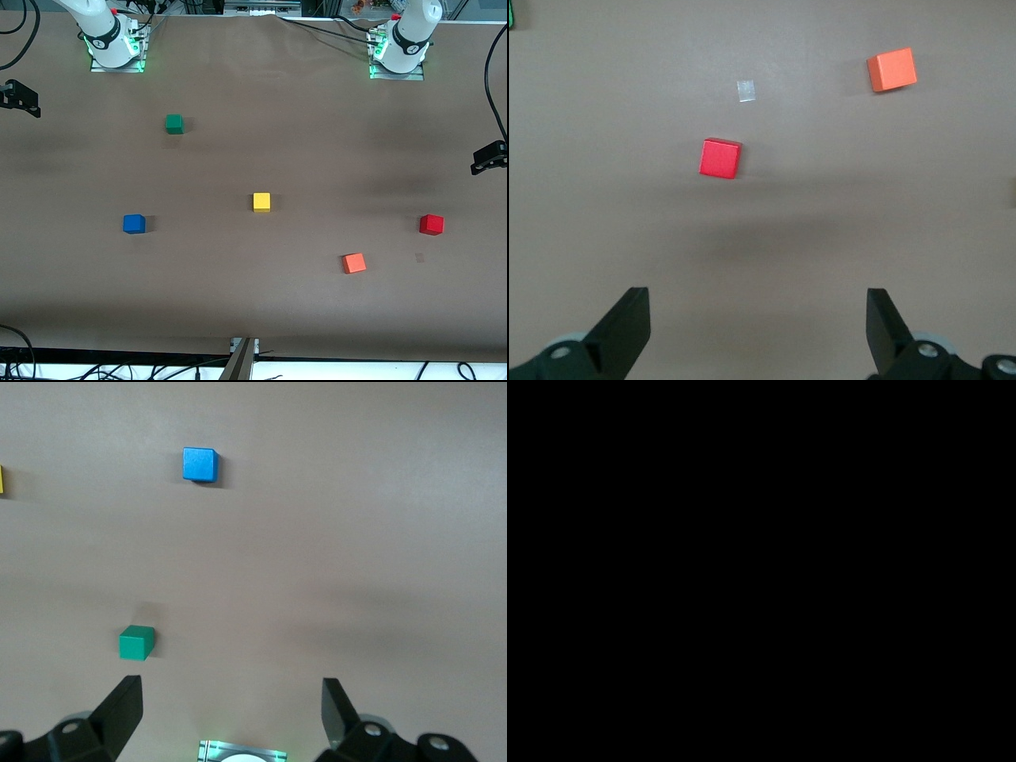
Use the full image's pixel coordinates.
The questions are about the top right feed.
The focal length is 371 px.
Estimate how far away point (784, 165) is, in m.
0.56
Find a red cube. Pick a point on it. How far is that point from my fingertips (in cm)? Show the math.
Where the fingertips would meet: pixel (759, 297), depth ≈ 16.4 cm
Red cube: pixel (720, 158), depth ≈ 50.8 cm
Forward = object depth - fingertip depth = 50.8 - 16.4 = 34.4 cm
Right of the fingertips ≈ -7.4 cm
Down from the fingertips ≈ -6.1 cm
Straight-line distance = sqrt(forward^2 + right^2 + down^2) = sqrt(34.4^2 + (-7.4)^2 + (-6.1)^2) = 35.7 cm
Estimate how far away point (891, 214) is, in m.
0.58
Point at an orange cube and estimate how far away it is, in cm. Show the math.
Position in the image: (893, 69)
Opposite edges: (870, 75), (915, 65)
Span in pixels = sqrt((915 - 870)^2 + (75 - 65)^2) = 46 px
Physical span ≈ 6.3 cm
Distance from the camera = focal length * physical span / span in pixels = 371 * 6.3 / 46 = 50.8 cm
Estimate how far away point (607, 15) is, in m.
0.52
